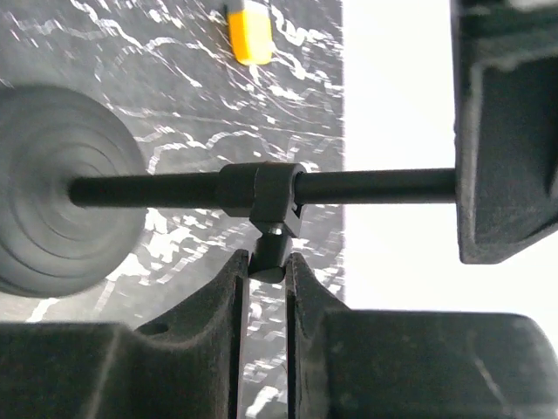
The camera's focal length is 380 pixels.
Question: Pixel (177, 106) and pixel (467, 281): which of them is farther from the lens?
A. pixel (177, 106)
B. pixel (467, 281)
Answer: B. pixel (467, 281)

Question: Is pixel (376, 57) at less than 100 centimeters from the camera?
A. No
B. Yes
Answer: B. Yes

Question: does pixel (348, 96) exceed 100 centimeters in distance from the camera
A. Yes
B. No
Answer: B. No

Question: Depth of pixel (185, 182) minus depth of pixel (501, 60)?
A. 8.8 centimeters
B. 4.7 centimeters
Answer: A. 8.8 centimeters

